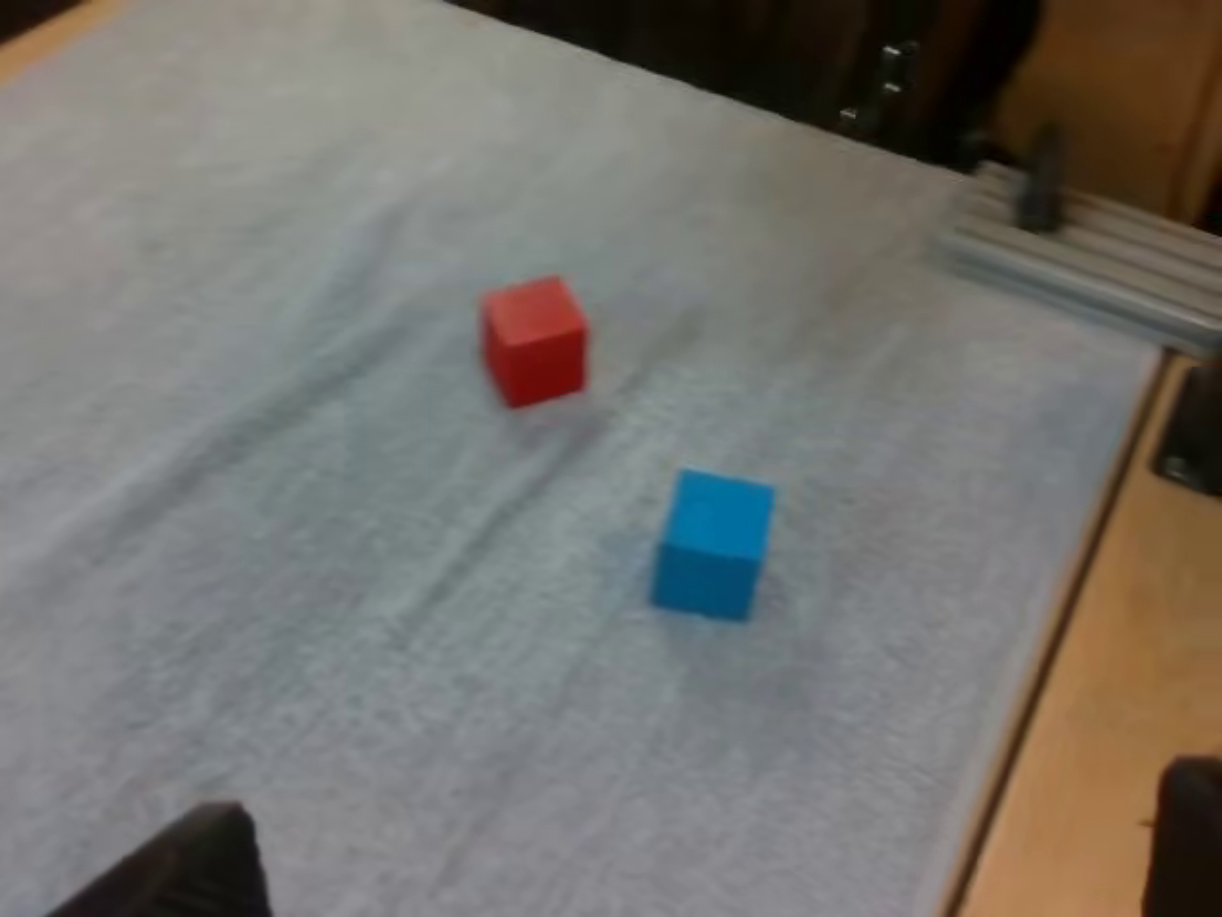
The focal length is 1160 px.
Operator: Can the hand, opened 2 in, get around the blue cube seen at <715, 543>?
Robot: yes
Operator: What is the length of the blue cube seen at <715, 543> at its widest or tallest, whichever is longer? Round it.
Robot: 2 in
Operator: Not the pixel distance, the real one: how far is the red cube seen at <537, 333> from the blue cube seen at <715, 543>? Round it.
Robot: 6 in
